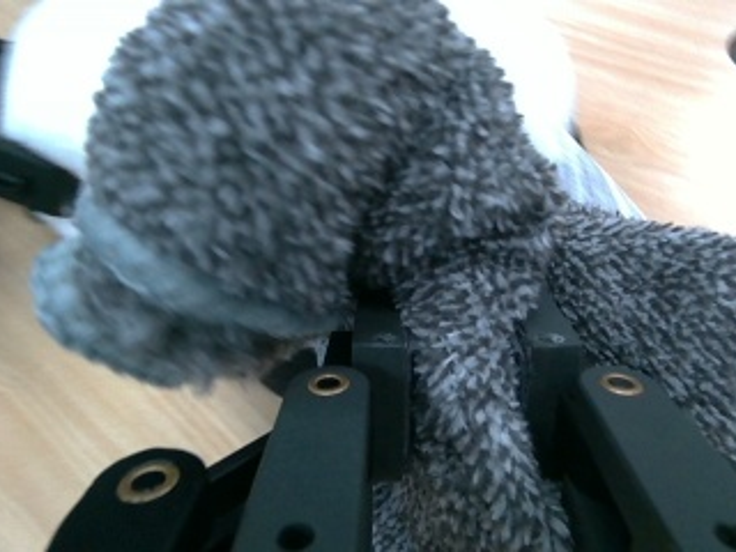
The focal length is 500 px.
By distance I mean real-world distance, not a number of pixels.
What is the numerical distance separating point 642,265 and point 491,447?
1.78 inches

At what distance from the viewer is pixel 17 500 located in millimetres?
211

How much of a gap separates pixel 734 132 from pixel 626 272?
0.217 m

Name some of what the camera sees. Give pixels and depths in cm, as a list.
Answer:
- white fur [44, 79]: 18.6 cm
- table [31, 438]: 22.4 cm
- grey cloth [297, 173]: 8.9 cm

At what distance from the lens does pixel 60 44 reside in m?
0.186

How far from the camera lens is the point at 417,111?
3.06 inches

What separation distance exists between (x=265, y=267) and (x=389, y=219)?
21 mm

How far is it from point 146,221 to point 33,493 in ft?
0.642

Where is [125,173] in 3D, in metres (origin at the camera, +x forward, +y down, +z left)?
(0.075, -0.015, 0.035)

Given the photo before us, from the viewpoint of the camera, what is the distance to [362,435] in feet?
0.199

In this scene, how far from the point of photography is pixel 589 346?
0.090 m

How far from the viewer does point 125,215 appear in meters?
0.076

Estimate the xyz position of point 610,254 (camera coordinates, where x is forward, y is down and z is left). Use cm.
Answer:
(8.9, -0.4, -4.5)

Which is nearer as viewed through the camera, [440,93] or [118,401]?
[440,93]

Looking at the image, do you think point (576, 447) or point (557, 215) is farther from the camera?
point (557, 215)

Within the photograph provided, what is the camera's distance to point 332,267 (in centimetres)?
8.1

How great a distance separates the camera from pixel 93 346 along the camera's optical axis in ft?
0.277

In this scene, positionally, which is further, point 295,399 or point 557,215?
point 557,215
